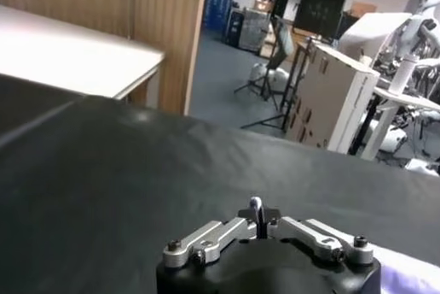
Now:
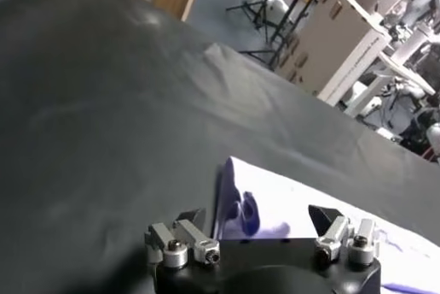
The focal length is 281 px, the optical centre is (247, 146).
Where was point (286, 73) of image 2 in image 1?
[296, 130]
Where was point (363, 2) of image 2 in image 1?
[352, 51]
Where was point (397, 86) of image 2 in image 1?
[413, 114]
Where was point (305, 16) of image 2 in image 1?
[303, 78]
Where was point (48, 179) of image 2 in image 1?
[43, 259]
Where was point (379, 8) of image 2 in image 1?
[365, 52]
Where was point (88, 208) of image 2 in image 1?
[75, 277]
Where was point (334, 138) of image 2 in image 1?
[324, 176]
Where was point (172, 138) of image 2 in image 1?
[155, 207]
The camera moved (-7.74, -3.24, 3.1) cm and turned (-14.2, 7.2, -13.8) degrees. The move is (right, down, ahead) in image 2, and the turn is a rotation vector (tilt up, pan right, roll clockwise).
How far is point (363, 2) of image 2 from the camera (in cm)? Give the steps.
In image 1: (352, 51)
Lens distortion: small
Without the rotation = (352, 51) rotated by (14.2, -7.2, 13.8) degrees = (352, -1)
Disparity in x = 352 - 363 = -11 px
Pixels from centre = 352 - 247 = 105 px
Depth = (focal length × move right - pixels from centre × move ahead) / disparity = (281 × (-7.74) - 105 × 3.1) / (-11) = (-2174.94 - 325.5) / (-11) = -2500.44 / (-11) = 227.3 cm
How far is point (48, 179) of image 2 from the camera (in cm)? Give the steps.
In image 1: (43, 259)
Lens distortion: small
Without the rotation = (43, 259) rotated by (14.2, -7.2, 13.8) degrees = (-19, 134)
Disparity in x = -19 - 48 = -67 px
Pixels from centre = -19 - 247 = -266 px
Depth = (focal length × move right - pixels from centre × move ahead) / disparity = (281 × (-7.74) - (-266) × 3.1) / (-67) = (-2174.94 - (-824.6)) / (-67) = -1350.34 / (-67) = 20.2 cm
